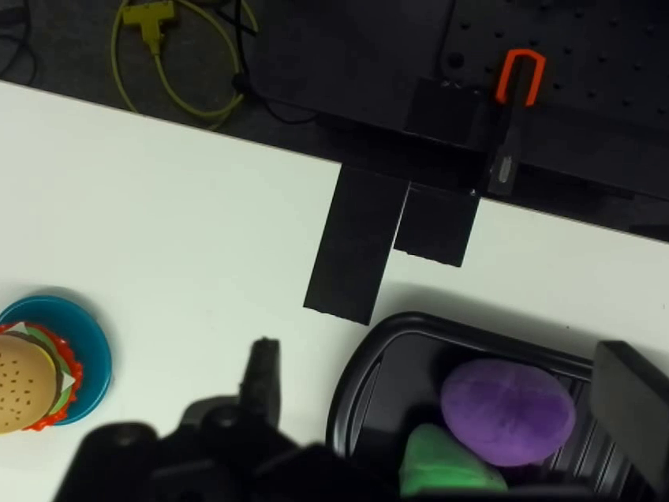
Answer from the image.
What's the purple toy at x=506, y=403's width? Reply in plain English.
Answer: Looks like 8 cm.
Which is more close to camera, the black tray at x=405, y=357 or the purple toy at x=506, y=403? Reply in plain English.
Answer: Going with the purple toy.
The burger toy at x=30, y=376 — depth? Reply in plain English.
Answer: I'd estimate 39 cm.
